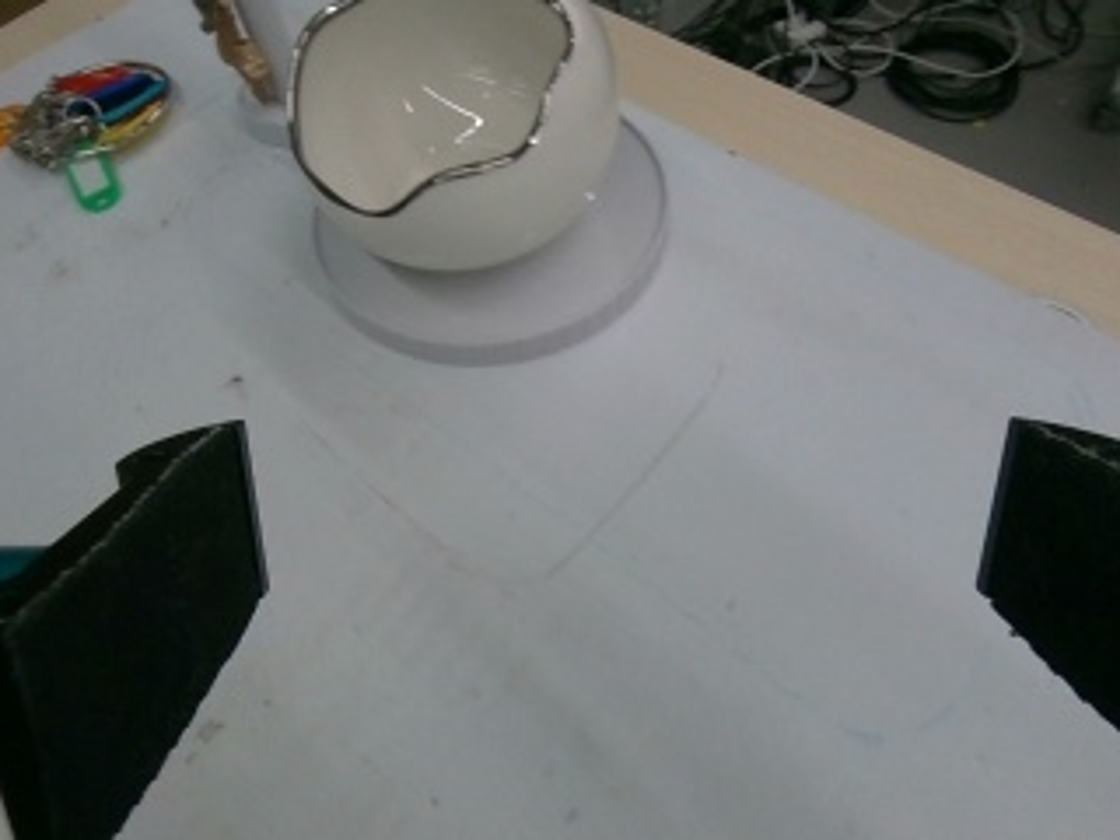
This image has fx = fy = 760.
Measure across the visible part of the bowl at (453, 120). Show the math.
Actual size ≈ 13.1 cm
Edges: (292, 136), (617, 136)
Apparent size = 617 − 292 = 325 px
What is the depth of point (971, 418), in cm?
30.1
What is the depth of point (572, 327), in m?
0.321
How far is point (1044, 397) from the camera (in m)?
0.303
